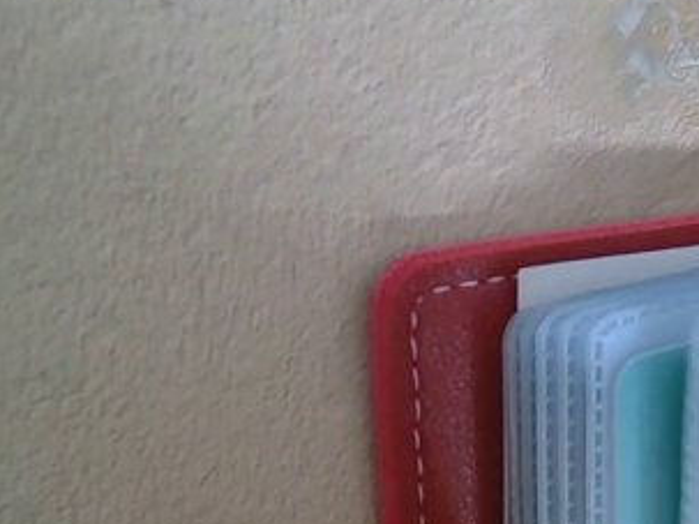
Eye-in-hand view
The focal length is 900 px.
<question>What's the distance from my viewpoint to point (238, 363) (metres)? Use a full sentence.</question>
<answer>The z-distance from the camera to point (238, 363) is 0.080 metres.</answer>
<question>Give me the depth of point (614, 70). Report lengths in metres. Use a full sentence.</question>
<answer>Looking through the camera, point (614, 70) is about 0.091 metres away.</answer>
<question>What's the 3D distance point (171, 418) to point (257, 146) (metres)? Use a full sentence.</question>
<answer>The estimated distance from point (257, 146) to point (171, 418) is 0.024 metres.</answer>
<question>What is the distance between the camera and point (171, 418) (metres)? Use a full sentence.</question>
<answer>Point (171, 418) lies at roughly 0.079 metres from the camera.</answer>
